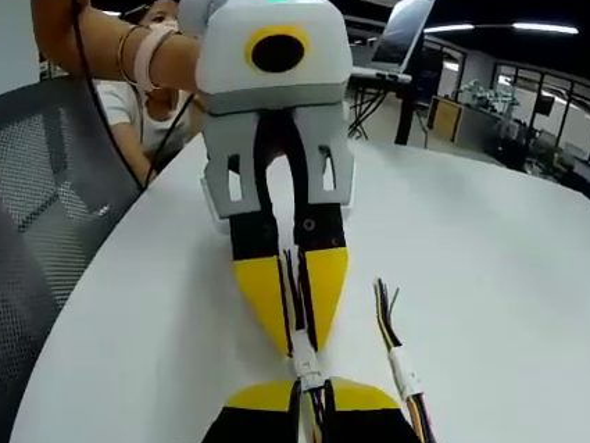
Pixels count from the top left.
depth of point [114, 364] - 134 millimeters
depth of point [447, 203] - 362 millimeters
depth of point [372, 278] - 222 millimeters
